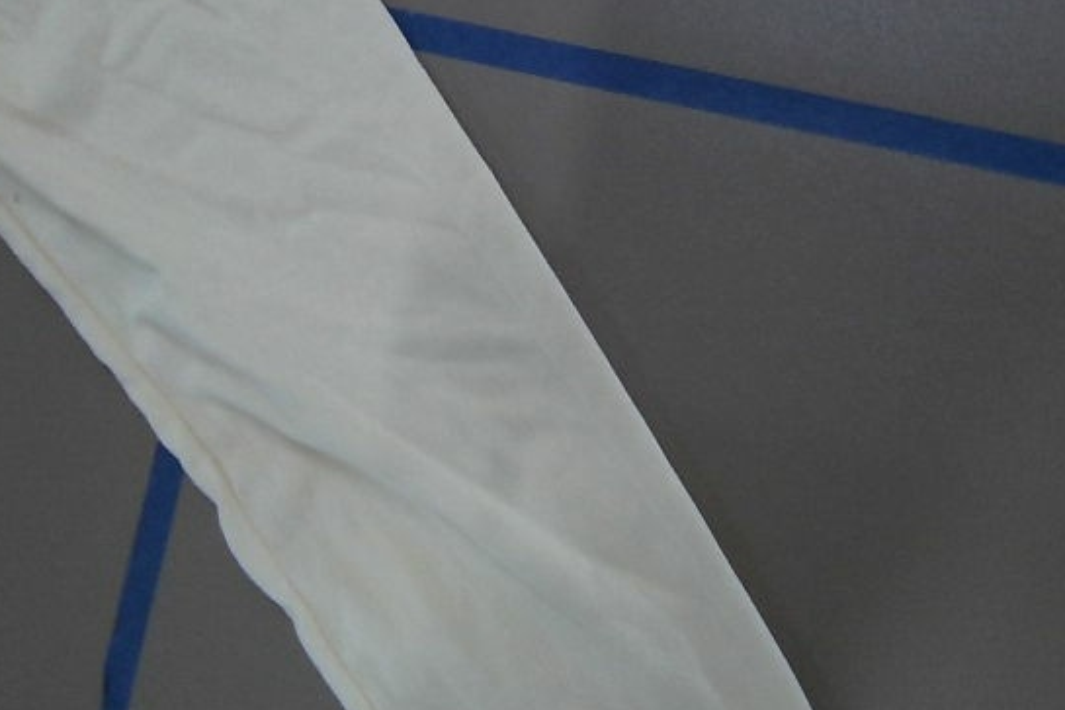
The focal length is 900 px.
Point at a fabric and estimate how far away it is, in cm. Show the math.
Pixel: (221, 159)
Edge pixels: (189, 471), (533, 248)
Size in pixels = √((533 - 189)² + (471 - 248)²) = 410 px
Physical size ≈ 11.4 cm
Distance = focal length · physical size / size in pixels = 900 · 11.4 / 410 = 25.0 cm
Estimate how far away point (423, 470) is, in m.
0.240
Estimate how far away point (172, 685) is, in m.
0.250
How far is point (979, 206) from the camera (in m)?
0.225
